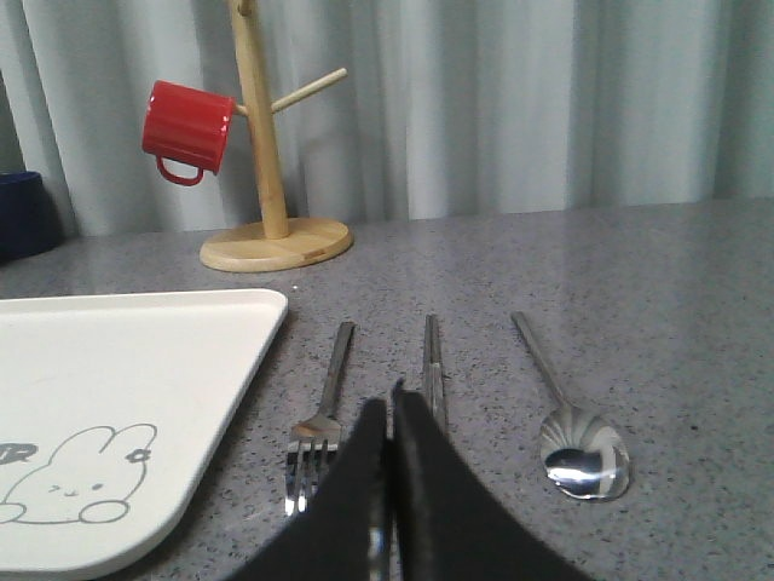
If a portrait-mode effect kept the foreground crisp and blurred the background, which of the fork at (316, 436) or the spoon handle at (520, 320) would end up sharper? the fork
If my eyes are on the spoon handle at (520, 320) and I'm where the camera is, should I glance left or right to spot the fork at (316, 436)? left
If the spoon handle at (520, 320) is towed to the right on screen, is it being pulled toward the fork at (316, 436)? no
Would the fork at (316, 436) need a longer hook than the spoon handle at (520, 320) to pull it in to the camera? no
